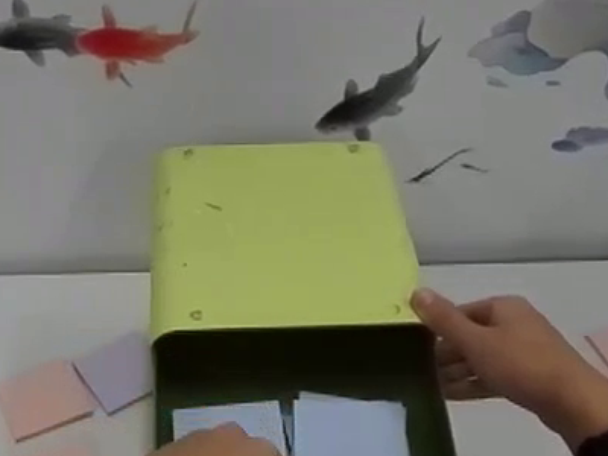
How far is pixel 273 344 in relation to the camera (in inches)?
21.67

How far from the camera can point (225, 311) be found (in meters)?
0.546

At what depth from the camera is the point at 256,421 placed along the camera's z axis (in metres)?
0.557

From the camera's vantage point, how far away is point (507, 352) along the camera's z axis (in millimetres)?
518

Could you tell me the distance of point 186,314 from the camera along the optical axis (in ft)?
1.780

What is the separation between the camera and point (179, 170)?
0.643 metres

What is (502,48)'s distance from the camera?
2.625 feet

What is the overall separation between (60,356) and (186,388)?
287 millimetres

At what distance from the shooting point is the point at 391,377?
568mm

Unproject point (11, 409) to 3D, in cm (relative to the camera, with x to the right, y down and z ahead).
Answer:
(-28.0, 17.2, 73.3)

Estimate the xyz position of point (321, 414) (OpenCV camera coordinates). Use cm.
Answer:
(1.3, 13.0, 55.9)

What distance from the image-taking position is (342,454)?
538 mm

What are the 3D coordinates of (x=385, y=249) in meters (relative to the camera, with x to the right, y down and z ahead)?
(0.058, 0.016, 0.604)
